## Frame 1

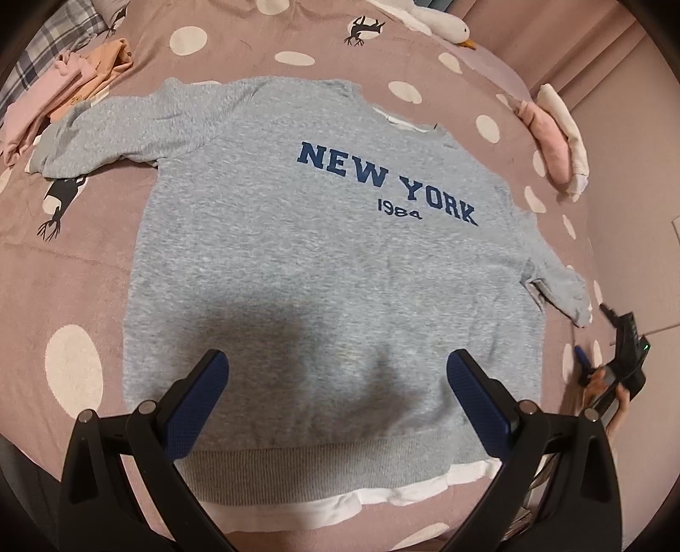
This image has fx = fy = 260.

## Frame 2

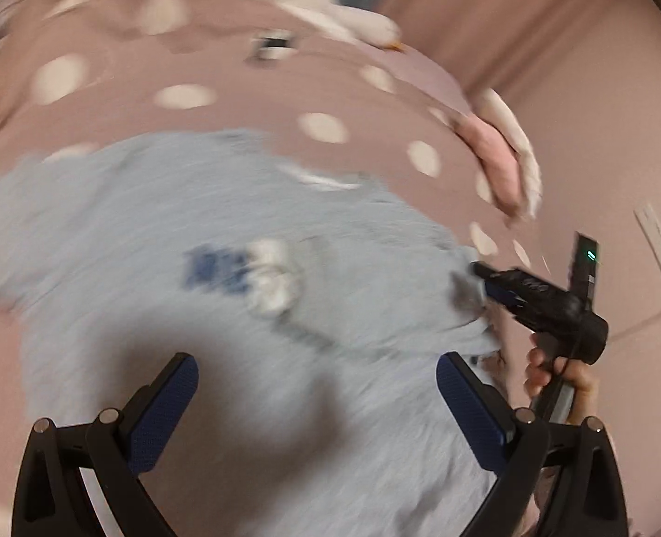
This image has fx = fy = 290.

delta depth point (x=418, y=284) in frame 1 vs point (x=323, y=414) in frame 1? 2.5 inches more distance.
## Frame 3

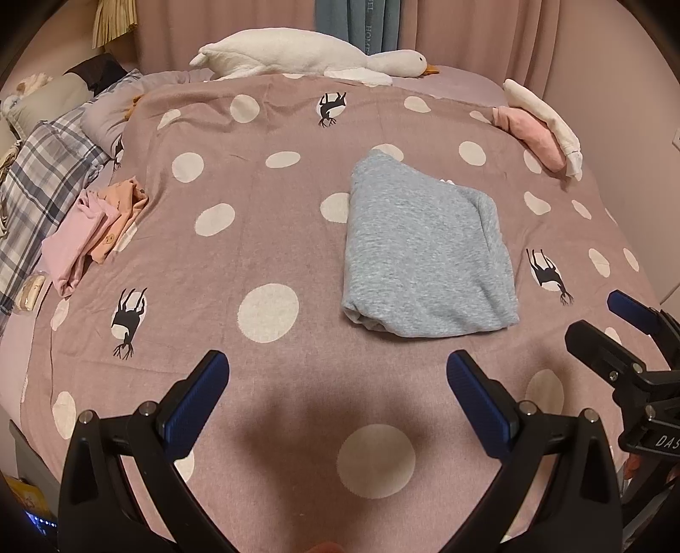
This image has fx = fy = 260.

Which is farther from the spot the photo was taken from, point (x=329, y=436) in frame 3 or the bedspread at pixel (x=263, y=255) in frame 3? The bedspread at pixel (x=263, y=255) in frame 3 is deeper.
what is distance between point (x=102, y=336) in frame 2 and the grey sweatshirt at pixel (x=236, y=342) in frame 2 roughly 3.8 inches
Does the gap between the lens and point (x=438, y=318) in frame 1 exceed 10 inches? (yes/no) no
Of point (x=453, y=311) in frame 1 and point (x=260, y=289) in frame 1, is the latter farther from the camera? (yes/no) no
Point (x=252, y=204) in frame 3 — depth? About 14.9 inches.
